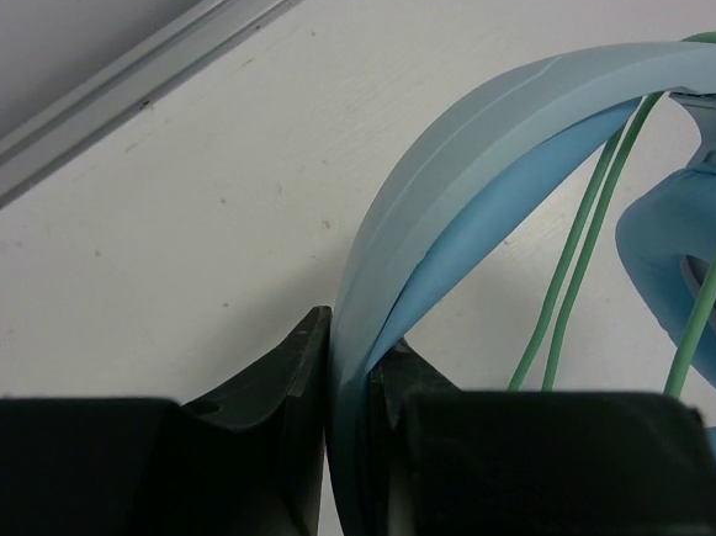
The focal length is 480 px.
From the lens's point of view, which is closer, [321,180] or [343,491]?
[343,491]

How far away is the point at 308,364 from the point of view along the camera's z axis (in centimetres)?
9.8

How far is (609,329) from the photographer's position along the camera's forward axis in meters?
0.366

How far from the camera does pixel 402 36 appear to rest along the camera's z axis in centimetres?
38.1

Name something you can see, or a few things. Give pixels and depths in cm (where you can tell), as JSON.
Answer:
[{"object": "metal rail", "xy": [157, 67], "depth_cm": 39.3}, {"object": "thin green cable", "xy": [577, 265]}, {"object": "padded headband", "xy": [500, 125], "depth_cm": 9.8}]

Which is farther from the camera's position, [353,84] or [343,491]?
[353,84]

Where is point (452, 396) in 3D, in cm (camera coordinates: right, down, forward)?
(0.7, 0.9, 3.3)

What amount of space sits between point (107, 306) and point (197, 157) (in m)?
0.135

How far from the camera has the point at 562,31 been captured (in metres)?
0.379

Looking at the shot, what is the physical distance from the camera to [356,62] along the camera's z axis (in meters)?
0.381

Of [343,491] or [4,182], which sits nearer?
[343,491]

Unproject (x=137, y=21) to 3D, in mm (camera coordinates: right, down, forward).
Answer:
(-184, -205, 400)

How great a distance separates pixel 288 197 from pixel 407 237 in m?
0.291

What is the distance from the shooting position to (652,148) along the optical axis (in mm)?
372

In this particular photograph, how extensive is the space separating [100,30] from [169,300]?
22.5 centimetres

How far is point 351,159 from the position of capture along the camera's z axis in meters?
0.377

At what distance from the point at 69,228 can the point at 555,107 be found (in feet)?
1.272

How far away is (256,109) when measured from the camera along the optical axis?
38.1 centimetres
